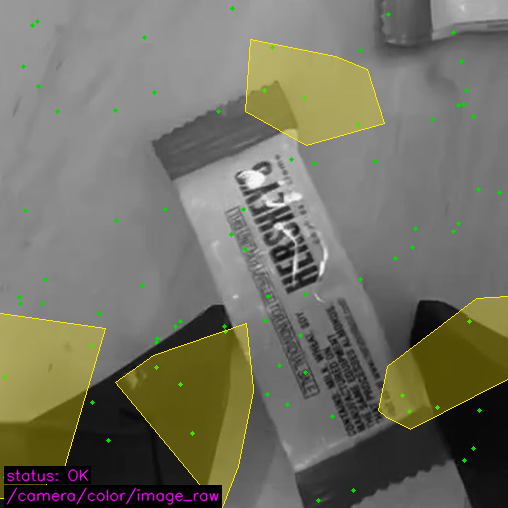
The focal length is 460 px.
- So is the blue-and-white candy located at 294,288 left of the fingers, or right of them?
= left
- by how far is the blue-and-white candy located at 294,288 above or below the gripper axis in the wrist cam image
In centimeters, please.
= up by 1.3
